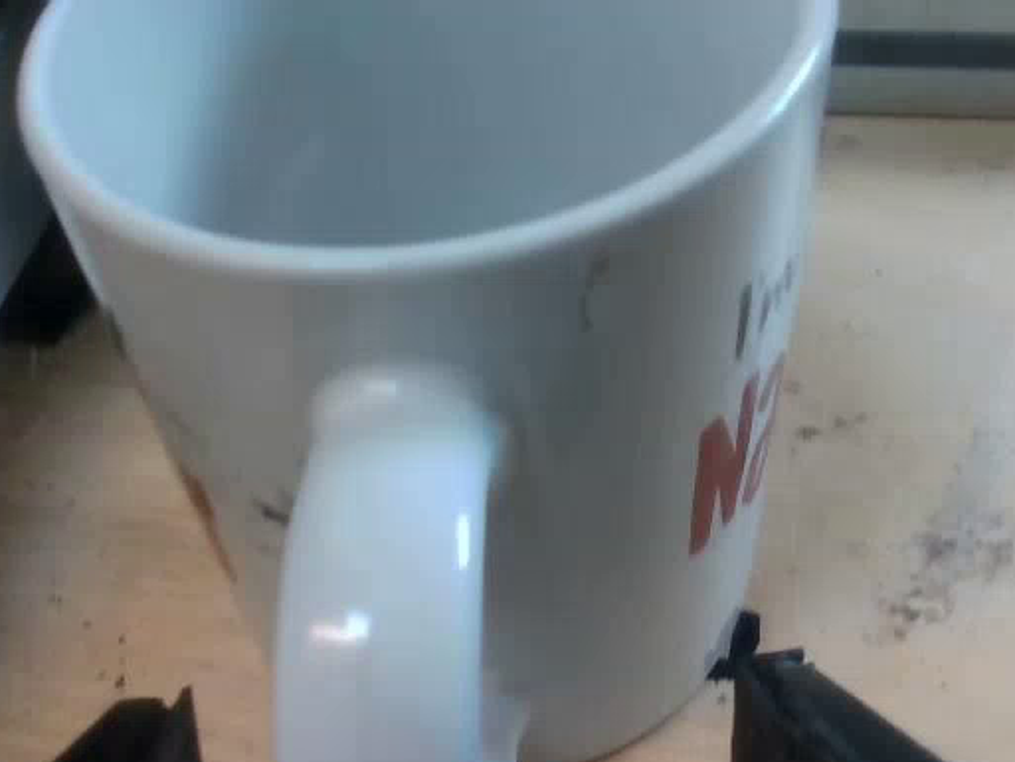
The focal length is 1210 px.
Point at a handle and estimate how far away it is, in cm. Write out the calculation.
Location: (394, 737)
Opposite edges: (276, 659), (481, 659)
Span in pixels = 481 - 276 = 205 px
Physical span ~ 1.6 cm
Distance = focal length * physical span / span in pixels = 1210 * 1.6 / 205 = 9.4 cm
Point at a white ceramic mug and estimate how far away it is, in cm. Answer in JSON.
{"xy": [487, 236], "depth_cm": 10.2}
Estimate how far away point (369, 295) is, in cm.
10.2
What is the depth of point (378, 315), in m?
0.103
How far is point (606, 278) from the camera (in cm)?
10.5
